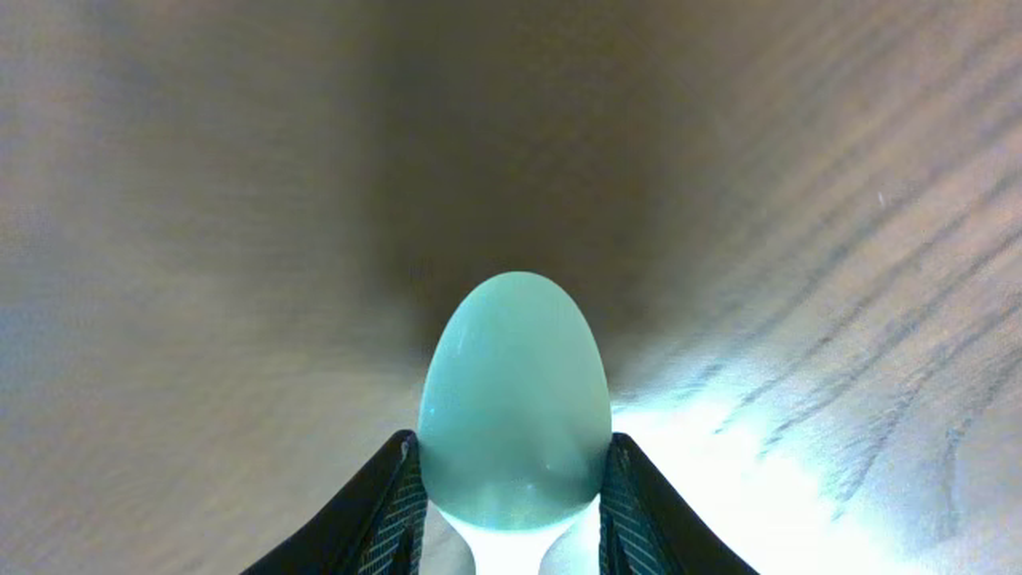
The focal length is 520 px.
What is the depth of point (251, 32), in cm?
10.5
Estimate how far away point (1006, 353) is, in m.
0.099
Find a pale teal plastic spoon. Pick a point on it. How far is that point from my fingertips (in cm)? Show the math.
Where the fingertips would meet: at (505, 475), depth ~ 9.5 cm
Pale teal plastic spoon: at (516, 400), depth ~ 8.4 cm
Ahead = object depth - fingertip depth = 8.4 - 9.5 = -1.1 cm
Right of the fingertips ~ 0.2 cm
Down from the fingertips ~ -1.6 cm
Straight-line distance = sqrt(ahead**2 + right**2 + down**2) = sqrt((-1.1)**2 + 0.2**2 + (-1.6)**2) = 2.0 cm
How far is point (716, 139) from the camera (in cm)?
9.8
